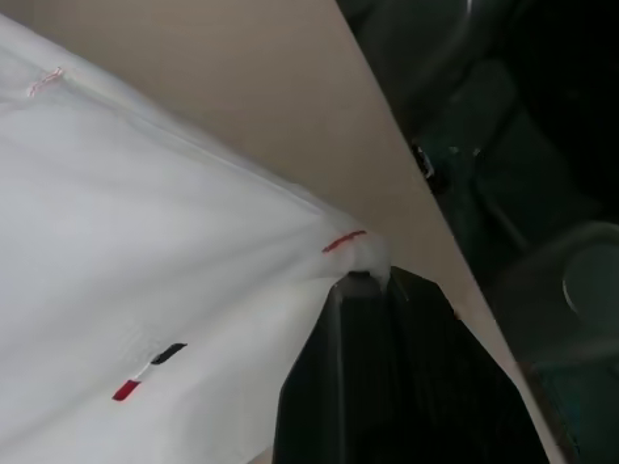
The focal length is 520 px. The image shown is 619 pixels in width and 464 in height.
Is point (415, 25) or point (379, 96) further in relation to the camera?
point (415, 25)

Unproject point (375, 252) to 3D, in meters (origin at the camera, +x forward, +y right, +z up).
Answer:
(0.099, 0.013, -0.004)

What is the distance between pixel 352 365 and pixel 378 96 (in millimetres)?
174

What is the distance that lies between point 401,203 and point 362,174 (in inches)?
0.80

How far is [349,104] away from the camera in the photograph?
22.2 cm

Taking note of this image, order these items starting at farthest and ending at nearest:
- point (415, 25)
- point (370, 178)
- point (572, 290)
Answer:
point (415, 25)
point (572, 290)
point (370, 178)

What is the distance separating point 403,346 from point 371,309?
0.011 m

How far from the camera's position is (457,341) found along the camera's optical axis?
0.071 metres

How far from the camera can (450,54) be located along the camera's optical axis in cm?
40.7

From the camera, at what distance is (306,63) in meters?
0.233

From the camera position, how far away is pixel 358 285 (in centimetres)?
8.7

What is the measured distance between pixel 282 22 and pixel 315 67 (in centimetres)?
3.0

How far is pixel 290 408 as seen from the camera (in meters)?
0.065

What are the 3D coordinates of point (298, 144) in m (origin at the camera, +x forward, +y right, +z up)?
(0.220, -0.004, 0.037)

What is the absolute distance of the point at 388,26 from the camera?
1.472 ft

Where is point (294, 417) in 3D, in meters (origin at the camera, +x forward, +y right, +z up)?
(0.063, -0.002, -0.023)

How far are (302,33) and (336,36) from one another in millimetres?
16

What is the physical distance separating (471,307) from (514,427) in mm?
127

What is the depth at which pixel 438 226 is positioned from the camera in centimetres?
19.7

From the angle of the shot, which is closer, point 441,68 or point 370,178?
point 370,178

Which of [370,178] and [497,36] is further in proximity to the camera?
[497,36]

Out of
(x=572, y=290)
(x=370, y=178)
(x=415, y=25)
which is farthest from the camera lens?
(x=415, y=25)

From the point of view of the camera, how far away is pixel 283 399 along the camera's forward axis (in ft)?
0.218
